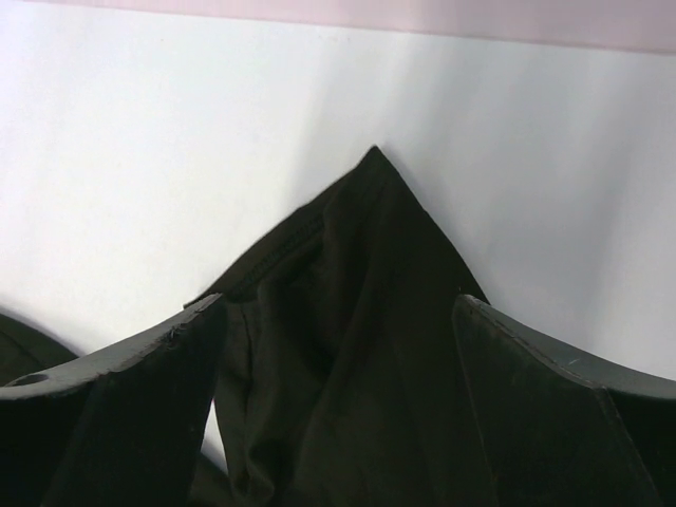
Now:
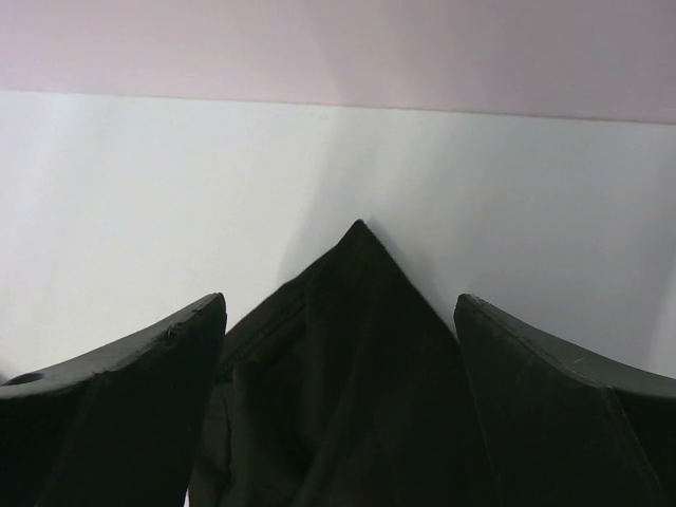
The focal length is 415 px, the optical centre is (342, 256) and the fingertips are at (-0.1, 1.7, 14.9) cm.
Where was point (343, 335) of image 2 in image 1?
[361, 254]
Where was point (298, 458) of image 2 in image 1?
[318, 362]
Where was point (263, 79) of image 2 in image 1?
out of view
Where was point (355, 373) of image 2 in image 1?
[372, 287]
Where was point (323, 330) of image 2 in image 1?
[341, 249]
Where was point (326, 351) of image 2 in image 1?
[345, 268]
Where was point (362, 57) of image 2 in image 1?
out of view
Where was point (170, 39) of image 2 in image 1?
out of view
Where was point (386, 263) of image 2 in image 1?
[401, 187]
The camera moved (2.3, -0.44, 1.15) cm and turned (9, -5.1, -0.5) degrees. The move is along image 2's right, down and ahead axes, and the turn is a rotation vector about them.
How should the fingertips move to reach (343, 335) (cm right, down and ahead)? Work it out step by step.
Match in image 1: (361, 254)
Lens distortion: small
Corrected for the turn = (361, 254) rotated by (-9, 5.1, 0.5) degrees = (399, 320)
Disparity in x = 399 - 343 = 56 px
Pixels from centre = 399 - 342 = 57 px
Depth = (focal length * move right - pixels from centre * move ahead) / disparity = (415 * 2.3 - 57 * 1.15) / 56 = (954.5 - 65.55) / 56 = 888.95 / 56 = 15.9 cm
Right of the camera = (x - centre x) * depth / focal length = (343 - 342) * 15.9 / 415 = 0.0 cm
Down from the camera = (y - centre y) * depth / focal length = (335 - 256) * 15.9 / 415 = 3.0 cm
From the fingertips = (right, down, depth) - fingertips = (0.0, 3.0, 15.9) - (-0.1, 1.7, 14.9) = (0.1, 1.3, 1.0) cm
If I closed now, would that point be between the fingertips? maybe
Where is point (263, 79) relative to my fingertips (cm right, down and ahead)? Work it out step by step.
Match in image 1: out of view, so can't triangulate
Depth: about 20.0 cm
Right of the camera = (x - centre x) * depth / focal length = (263 - 342) * 20.0 / 415 = -3.8 cm
Down from the camera = (y - centre y) * depth / focal length = (79 - 256) * 20.0 / 415 = -8.5 cm
From the fingertips = (right, down, depth) - fingertips = (-3.8, -8.5, 20.0) - (-0.1, 1.7, 14.9) = (-3.7, -10.2, 5.1) cm
If I closed now, would that point be between the fingertips? no
